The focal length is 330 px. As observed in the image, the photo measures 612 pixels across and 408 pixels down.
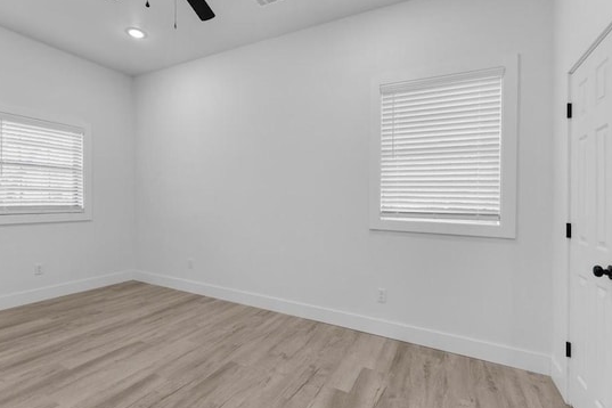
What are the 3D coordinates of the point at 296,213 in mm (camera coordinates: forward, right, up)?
(3642, -110, -102)

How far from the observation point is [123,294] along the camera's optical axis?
4.27 m

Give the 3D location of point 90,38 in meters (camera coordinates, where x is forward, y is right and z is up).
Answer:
(3.71, -2.56, 1.97)

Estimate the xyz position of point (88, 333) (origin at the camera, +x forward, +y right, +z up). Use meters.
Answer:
(3.05, -2.06, -1.22)

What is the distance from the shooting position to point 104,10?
316cm

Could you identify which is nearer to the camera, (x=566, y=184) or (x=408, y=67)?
(x=566, y=184)

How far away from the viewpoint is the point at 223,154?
162 inches

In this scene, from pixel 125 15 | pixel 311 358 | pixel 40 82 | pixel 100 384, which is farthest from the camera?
pixel 40 82

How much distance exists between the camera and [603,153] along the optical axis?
5.94 ft

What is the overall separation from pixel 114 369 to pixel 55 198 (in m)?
2.81

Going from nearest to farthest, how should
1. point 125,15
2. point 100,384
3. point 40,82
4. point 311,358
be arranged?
point 100,384
point 311,358
point 125,15
point 40,82

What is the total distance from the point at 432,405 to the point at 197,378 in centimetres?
158

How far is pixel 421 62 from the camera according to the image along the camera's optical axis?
3.00 m

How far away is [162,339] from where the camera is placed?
299 cm

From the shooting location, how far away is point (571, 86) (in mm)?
2242

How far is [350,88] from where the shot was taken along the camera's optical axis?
330cm

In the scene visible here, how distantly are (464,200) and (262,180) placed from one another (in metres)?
2.10

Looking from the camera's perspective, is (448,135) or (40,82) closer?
(448,135)

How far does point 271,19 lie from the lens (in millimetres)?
3370

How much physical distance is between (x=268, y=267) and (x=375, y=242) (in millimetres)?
1313

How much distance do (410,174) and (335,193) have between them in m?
0.75

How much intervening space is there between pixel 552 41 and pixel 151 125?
4.73 metres

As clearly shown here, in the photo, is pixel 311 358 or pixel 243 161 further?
pixel 243 161
